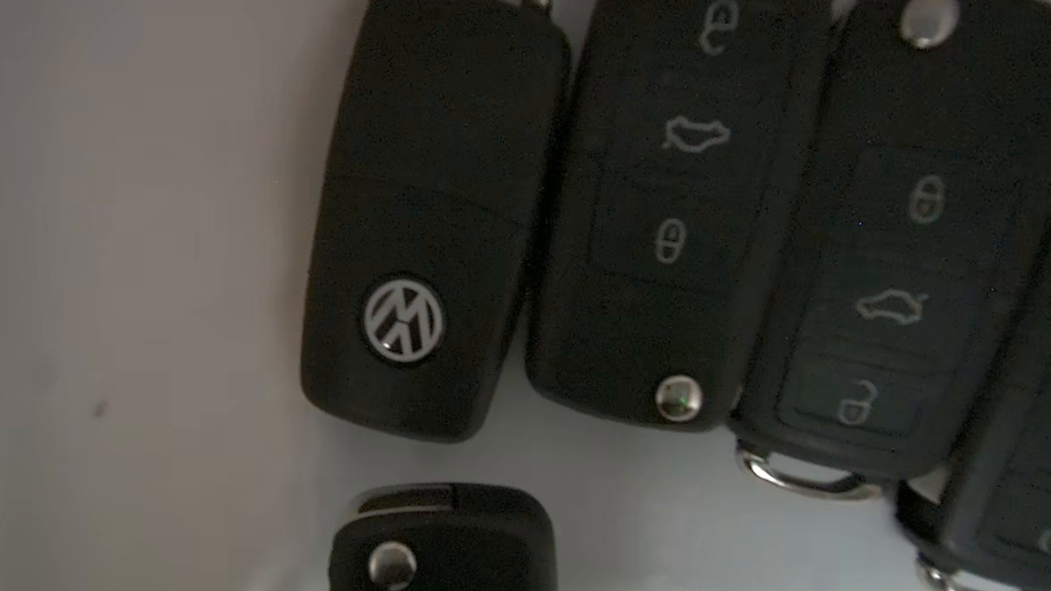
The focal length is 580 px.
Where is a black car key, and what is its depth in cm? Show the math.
Position in the image: (458, 71)
Endpoints: (326, 170), (536, 215)
Size in pixels = sqrt((536 - 326)^2 + (215 - 170)^2) = 215 px
Actual size ≈ 3.2 cm
Distance from the camera = focal length * actual size / size in pixels = 580 * 3.2 / 215 = 8.6 cm
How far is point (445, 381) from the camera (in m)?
0.091
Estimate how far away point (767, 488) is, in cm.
10.3
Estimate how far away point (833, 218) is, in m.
0.080
